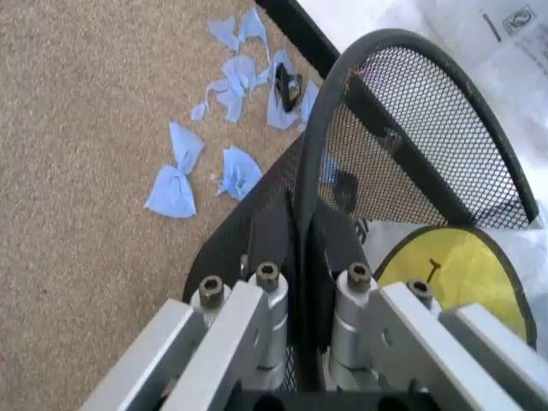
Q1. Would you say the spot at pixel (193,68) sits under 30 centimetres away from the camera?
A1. no

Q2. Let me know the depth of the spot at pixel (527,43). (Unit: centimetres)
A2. 29.8 centimetres

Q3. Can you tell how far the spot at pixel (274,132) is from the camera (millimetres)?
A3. 447 millimetres

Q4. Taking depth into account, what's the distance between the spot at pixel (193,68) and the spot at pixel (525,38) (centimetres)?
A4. 39.8 centimetres

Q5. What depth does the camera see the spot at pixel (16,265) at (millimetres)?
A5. 288 millimetres

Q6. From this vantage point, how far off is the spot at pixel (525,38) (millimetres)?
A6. 294 millimetres

